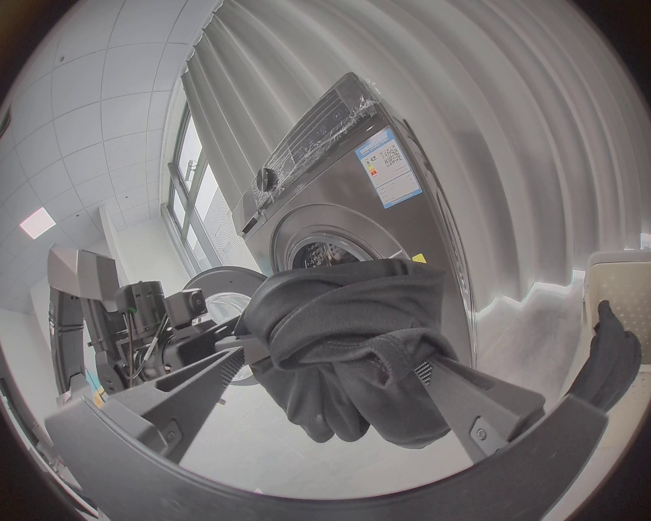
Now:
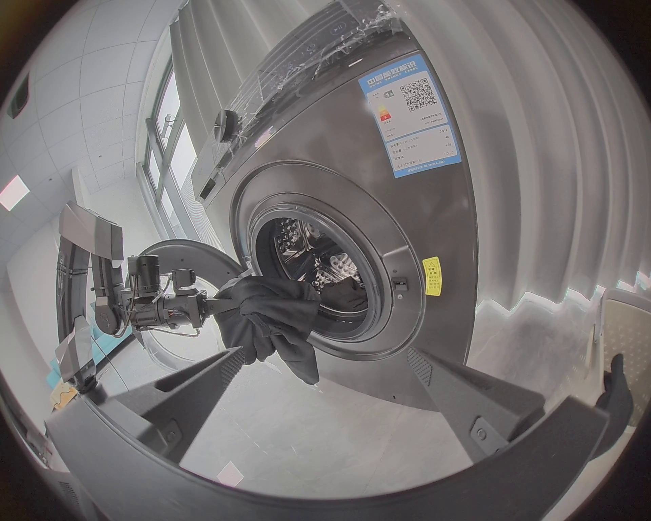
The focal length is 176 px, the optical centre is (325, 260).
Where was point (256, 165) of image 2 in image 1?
[291, 207]
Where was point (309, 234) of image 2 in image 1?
[332, 257]
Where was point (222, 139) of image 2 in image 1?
[265, 190]
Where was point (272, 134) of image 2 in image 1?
[302, 187]
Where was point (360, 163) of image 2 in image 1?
[362, 202]
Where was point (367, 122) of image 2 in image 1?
[362, 177]
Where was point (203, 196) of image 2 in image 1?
[245, 232]
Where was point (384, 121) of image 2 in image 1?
[373, 175]
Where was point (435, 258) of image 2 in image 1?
[420, 255]
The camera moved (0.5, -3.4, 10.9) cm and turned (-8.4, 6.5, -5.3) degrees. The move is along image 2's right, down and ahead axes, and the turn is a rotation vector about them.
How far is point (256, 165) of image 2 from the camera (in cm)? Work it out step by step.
Match in image 1: (291, 207)
Lens distortion: too large to triangulate
Depth: about 25.3 cm
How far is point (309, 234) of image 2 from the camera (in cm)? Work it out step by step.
Match in image 1: (332, 257)
Lens distortion: small
With the camera's turn undone = (332, 257) rotated by (8.4, -6.5, 5.3) degrees = (313, 231)
Parallax in x = 313 - 309 = 4 px, too small to triangulate
Depth: about 70.3 cm
